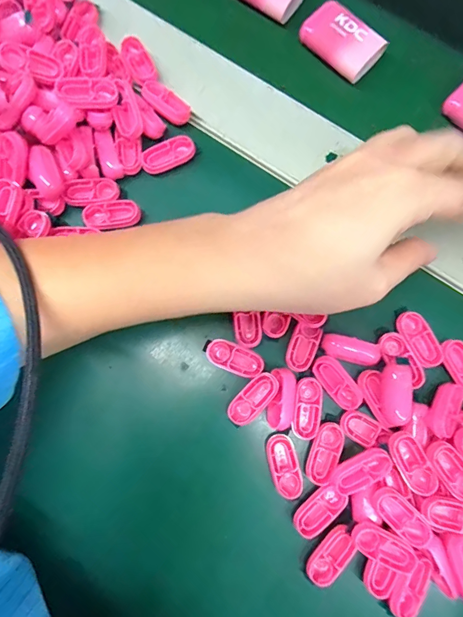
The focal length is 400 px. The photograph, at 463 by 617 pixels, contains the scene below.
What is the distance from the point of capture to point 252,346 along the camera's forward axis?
9.34 inches

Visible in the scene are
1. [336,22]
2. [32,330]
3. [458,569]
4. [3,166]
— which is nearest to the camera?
[32,330]

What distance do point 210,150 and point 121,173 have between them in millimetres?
59

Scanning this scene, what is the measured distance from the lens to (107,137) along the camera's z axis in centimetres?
24.7

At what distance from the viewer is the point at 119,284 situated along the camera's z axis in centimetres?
17.1

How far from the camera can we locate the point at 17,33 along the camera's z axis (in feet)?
0.764

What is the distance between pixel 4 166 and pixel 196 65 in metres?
0.135

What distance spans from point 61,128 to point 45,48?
0.062 meters

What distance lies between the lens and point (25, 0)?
0.246m

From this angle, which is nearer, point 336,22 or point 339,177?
point 339,177

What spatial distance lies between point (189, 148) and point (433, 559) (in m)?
0.273

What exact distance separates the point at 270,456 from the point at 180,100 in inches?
8.75

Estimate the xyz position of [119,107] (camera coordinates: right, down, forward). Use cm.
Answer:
(-6.7, -12.0, 24.1)

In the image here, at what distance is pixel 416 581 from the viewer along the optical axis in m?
0.219

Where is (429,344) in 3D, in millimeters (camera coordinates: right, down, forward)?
(115, 21, 236)

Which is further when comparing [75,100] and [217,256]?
[75,100]

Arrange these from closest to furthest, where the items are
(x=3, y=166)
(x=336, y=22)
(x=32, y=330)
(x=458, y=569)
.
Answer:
(x=32, y=330) → (x=458, y=569) → (x=3, y=166) → (x=336, y=22)

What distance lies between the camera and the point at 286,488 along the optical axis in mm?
226

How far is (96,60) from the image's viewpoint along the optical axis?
24.9 centimetres

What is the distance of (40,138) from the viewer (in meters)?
0.230

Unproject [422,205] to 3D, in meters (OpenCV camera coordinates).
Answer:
(0.079, -0.043, 0.168)

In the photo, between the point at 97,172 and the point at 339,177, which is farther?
the point at 97,172

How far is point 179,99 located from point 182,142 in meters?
0.029
